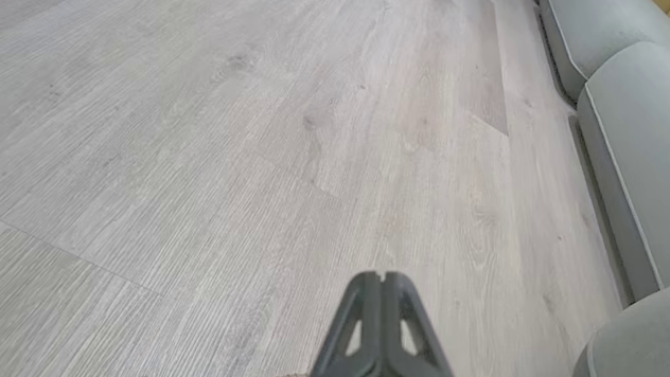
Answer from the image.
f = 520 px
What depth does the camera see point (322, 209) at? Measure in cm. Around 82.0 centimetres
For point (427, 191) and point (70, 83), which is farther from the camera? Point (427, 191)
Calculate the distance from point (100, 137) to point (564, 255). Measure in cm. Around 90.0 centimetres
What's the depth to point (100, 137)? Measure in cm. Around 72.0 centimetres
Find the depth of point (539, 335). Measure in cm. Around 84.6 centimetres
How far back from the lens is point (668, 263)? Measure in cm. Around 95.2 centimetres
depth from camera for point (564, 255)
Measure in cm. Around 107.4 centimetres
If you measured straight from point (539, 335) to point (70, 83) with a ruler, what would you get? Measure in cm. Around 81.8 centimetres
